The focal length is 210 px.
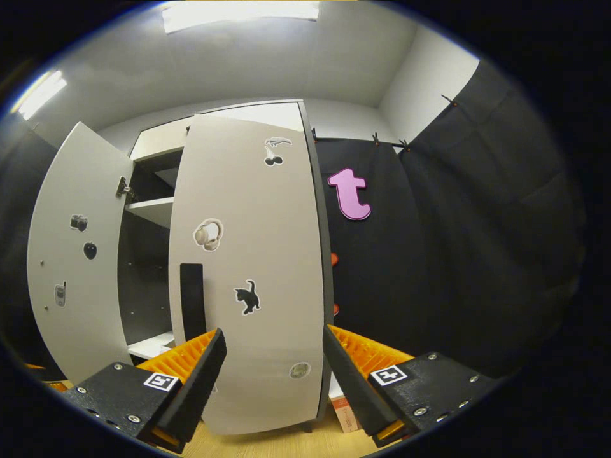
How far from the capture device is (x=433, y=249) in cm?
83.0

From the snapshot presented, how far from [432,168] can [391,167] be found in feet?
0.810

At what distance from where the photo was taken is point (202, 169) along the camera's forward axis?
15.05 inches

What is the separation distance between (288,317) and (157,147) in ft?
1.970

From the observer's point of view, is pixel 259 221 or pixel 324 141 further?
pixel 324 141

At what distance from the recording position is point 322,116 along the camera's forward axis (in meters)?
1.787

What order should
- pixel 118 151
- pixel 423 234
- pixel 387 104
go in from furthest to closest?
1. pixel 387 104
2. pixel 423 234
3. pixel 118 151

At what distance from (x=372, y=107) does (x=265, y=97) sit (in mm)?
1271

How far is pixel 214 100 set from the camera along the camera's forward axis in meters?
1.680

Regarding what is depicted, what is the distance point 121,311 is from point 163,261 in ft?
0.911

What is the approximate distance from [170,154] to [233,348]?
1.870 feet

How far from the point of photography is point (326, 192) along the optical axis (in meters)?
0.923

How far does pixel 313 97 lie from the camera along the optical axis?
6.218 ft

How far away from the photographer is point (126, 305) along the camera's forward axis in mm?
341

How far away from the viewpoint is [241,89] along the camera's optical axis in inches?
63.71

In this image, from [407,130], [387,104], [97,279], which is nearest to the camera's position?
[97,279]

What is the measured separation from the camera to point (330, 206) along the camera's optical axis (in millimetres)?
902

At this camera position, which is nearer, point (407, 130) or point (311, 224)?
point (311, 224)

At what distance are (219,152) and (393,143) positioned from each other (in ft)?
3.861

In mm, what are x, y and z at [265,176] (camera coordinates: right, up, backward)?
(-80, 126, -408)

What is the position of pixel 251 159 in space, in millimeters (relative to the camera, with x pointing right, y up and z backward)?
(-114, 177, -416)

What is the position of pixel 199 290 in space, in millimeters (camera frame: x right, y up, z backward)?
(-170, -115, -285)

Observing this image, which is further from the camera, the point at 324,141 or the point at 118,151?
the point at 324,141
